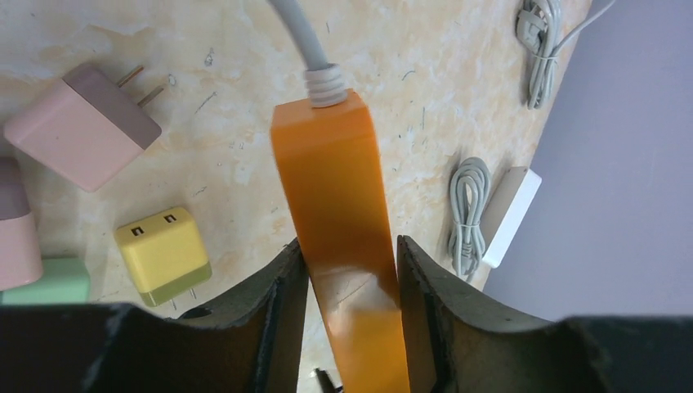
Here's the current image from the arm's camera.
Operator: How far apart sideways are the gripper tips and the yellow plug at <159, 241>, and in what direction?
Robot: Approximately 106 millimeters to the left.
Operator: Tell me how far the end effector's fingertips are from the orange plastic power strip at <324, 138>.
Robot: Approximately 61 millimeters.
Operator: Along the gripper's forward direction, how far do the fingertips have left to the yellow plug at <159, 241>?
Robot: 24 millimeters ahead.
